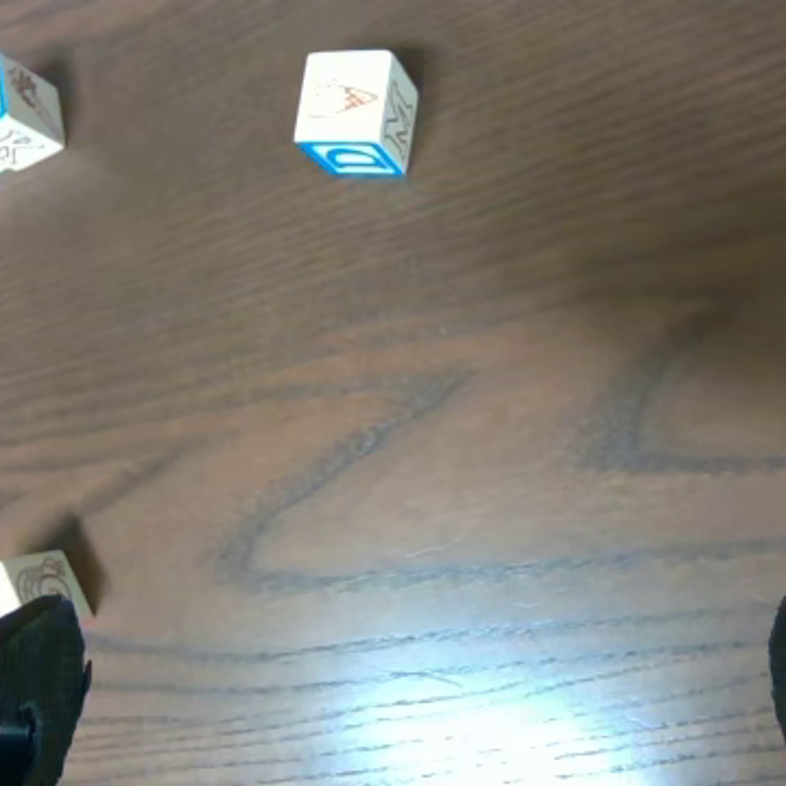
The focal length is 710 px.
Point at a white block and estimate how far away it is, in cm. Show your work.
Pixel: (359, 108)
Endpoints: (355, 51), (355, 175)
Span in pixels = 175 - 51 = 124 px
Real span ≈ 3.9 cm
Distance from the camera = focal length × real span / span in pixels = 710 × 3.9 / 124 = 22.3 cm
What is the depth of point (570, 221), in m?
0.226
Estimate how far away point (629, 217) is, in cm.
22.0
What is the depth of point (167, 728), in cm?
25.7
